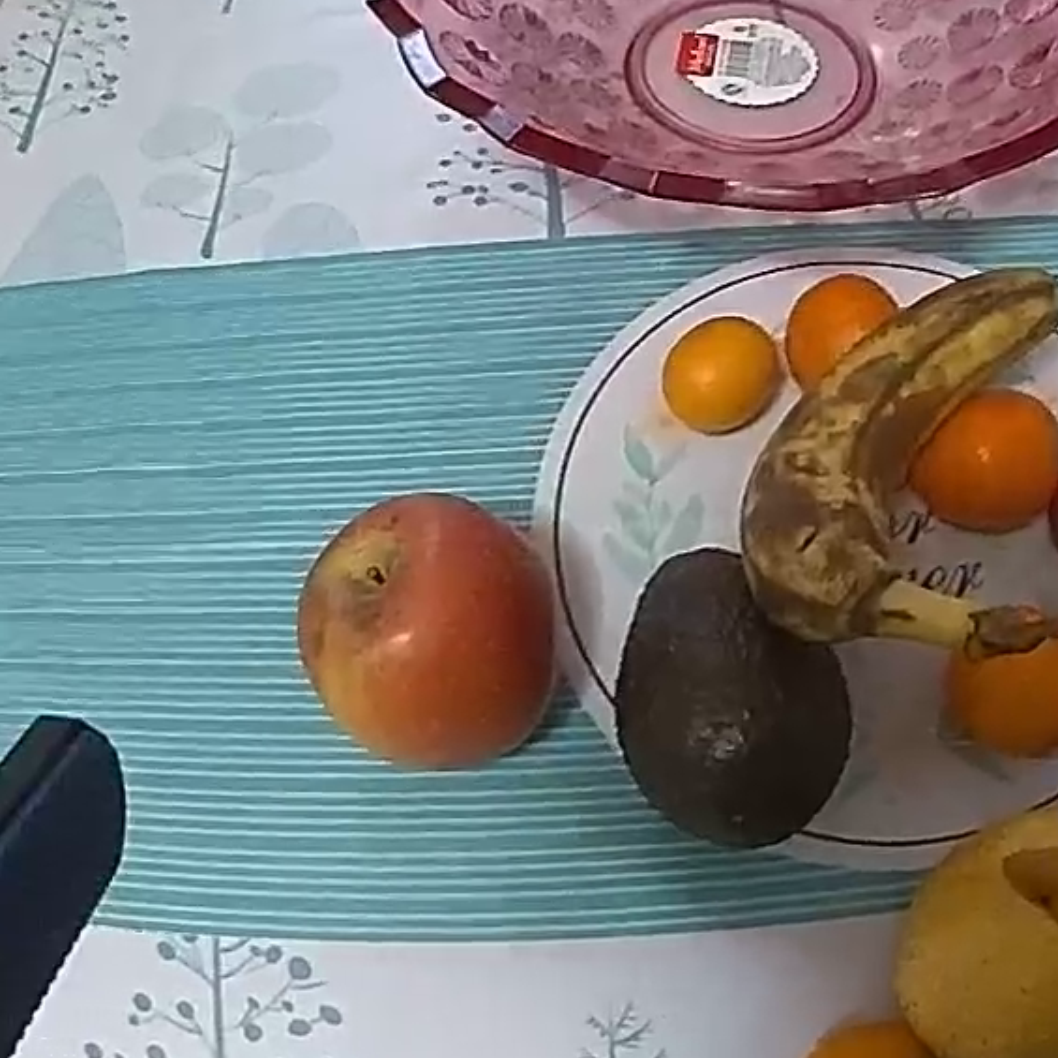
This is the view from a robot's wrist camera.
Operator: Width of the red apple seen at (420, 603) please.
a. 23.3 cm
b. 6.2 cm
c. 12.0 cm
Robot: b
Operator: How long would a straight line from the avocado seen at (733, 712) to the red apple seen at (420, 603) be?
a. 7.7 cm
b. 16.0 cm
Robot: a
